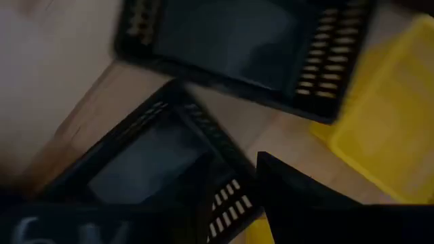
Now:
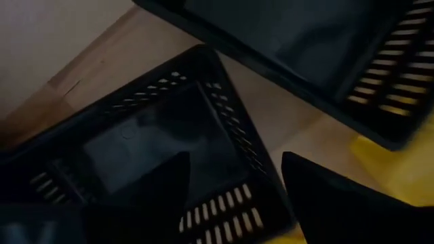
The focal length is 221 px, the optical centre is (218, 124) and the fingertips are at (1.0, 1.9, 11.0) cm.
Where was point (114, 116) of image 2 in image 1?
[116, 147]
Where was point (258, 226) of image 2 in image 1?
[249, 208]
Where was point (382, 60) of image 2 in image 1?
[312, 59]
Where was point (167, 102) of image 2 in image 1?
[157, 126]
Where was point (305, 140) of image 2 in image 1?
[273, 134]
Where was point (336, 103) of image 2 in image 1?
[287, 98]
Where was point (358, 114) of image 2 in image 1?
[304, 103]
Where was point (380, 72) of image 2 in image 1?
[312, 68]
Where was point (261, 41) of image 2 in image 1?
[220, 63]
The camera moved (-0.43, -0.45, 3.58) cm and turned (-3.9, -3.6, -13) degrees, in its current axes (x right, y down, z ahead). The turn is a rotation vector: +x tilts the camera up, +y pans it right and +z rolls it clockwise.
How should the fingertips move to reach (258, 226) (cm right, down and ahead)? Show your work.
In image 1: (249, 208)
Lens distortion: small
Corrected for the turn = (249, 208) rotated by (3.9, 3.6, 13) degrees = (244, 198)
Disparity in y = 198 - 226 = -28 px
Pixels from centre = 198 - 124 = 74 px
Depth = (focal length * move down - pixels from centre * move ahead) / disparity = (221 * (-0.45) - 74 * 3.58) / (-28) = (-99.45 - 264.92) / (-28) = -364.37 / (-28) = 13.0 cm
Right of the camera = (x - centre x) * depth / focal length = (258 - 218) * 13.0 / 221 = 2.4 cm
Down from the camera = (y - centre y) * depth / focal length = (226 - 124) * 13.0 / 221 = 6.0 cm
From the fingertips = (right, down, depth) - fingertips = (2.4, 6.0, 13.0) - (1.0, 1.9, 11.0) = (1.4, 4.1, 2.0) cm
Between the fingers? no
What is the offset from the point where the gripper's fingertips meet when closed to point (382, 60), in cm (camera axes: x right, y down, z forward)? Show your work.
In image 1: (312, 59)
Lens distortion: small
Corrected for the turn = (312, 59) rotated by (3.9, 3.6, 13) degrees = (346, 66)
Disparity in x = 346 - 382 = -36 px
Pixels from centre = 346 - 218 = 128 px
Depth = (focal length * move right - pixels from centre * move ahead) / disparity = (221 * (-0.43) - 128 * 3.58) / (-36) = (-95.03 - 458.24) / (-36) = -553.27 / (-36) = 15.4 cm
Right of the camera ~ 11.6 cm
Down from the camera ~ -4.5 cm
From the fingertips = (right, down, depth) - fingertips = (11.6, -4.5, 15.4) - (1.0, 1.9, 11.0) = (10.6, -6.4, 4.4) cm
Between the fingers? no
